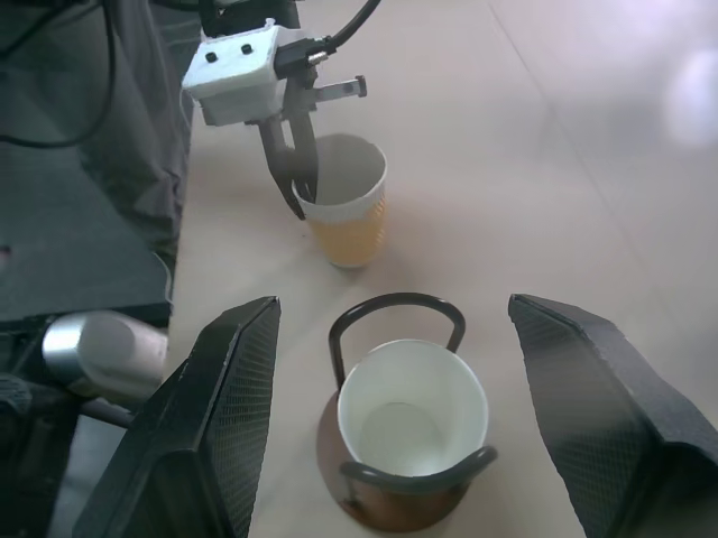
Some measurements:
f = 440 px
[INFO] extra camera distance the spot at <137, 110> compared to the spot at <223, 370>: 86.8 cm
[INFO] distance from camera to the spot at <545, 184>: 43.0 cm
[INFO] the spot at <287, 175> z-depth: 30.5 cm
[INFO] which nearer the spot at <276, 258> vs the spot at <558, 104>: The spot at <276, 258>
